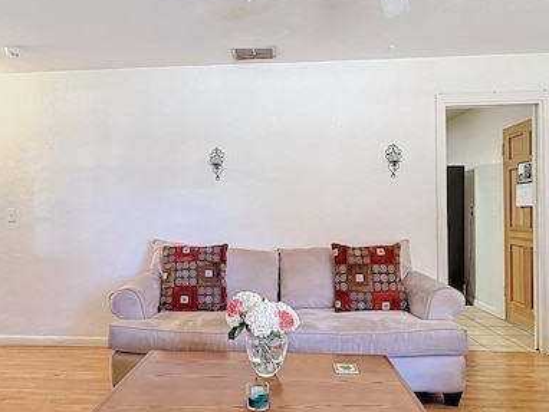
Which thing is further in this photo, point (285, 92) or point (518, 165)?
point (518, 165)

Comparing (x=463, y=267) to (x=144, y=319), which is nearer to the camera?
(x=144, y=319)

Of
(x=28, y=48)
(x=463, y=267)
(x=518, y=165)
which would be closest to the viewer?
(x=28, y=48)

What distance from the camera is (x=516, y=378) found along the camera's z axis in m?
3.23

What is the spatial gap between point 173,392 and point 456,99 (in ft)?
10.7

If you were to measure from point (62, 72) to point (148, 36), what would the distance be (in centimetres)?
114

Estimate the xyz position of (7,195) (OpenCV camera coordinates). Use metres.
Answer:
(-2.24, -0.08, 4.03)

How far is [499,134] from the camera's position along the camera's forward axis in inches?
215

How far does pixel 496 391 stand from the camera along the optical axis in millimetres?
2972

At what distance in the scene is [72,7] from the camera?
2894 mm

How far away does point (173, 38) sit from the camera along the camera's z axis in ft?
11.2

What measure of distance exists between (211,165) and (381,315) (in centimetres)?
183

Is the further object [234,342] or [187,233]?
[187,233]

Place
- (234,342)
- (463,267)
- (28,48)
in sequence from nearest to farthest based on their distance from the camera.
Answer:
(234,342) → (28,48) → (463,267)

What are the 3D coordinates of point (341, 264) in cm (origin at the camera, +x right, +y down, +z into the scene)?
(44, 41, 332)

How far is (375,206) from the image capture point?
3971mm

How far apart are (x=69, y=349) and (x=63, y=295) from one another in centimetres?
45

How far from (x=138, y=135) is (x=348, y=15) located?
1.90m

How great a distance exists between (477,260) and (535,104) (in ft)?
8.20

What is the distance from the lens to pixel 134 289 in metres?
2.92

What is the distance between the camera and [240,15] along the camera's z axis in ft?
10.1

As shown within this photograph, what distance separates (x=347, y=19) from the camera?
319 centimetres

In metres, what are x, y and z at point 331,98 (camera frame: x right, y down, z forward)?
(0.44, -0.84, 4.02)
